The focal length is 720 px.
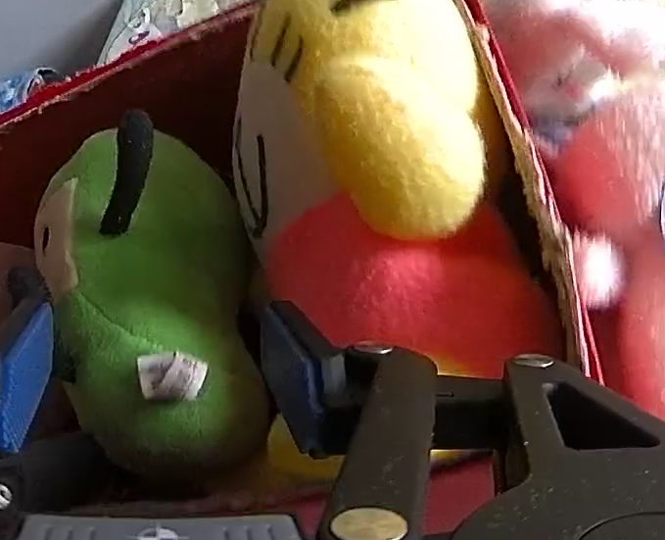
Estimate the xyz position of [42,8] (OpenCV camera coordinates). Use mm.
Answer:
(-305, -276, 700)

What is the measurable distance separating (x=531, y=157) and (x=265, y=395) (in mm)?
95

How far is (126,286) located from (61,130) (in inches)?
4.93

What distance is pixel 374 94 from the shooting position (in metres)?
0.153

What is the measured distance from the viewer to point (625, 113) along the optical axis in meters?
0.233

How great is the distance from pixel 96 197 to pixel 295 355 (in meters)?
0.129

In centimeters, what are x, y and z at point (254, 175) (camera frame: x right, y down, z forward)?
(-2.3, -2.7, 21.0)

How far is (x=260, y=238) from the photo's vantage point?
0.216 meters

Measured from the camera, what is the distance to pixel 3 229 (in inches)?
13.38

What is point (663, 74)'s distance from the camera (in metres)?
0.266

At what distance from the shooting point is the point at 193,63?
0.270 m

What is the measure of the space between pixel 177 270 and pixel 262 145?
0.044 m

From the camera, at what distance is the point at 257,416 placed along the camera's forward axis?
0.199m

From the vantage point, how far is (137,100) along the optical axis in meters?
0.283

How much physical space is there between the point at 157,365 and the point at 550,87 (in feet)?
0.669

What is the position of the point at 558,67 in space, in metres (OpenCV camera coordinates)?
(0.096, -0.079, 0.286)

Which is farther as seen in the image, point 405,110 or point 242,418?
point 242,418

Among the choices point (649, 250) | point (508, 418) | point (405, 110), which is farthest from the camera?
point (649, 250)

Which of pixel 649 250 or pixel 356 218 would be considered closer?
pixel 356 218

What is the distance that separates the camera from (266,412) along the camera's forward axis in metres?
0.201

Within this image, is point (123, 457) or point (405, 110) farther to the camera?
point (123, 457)

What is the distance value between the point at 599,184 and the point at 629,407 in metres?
0.163

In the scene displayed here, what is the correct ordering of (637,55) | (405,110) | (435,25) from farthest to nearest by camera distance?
(637,55) > (435,25) > (405,110)
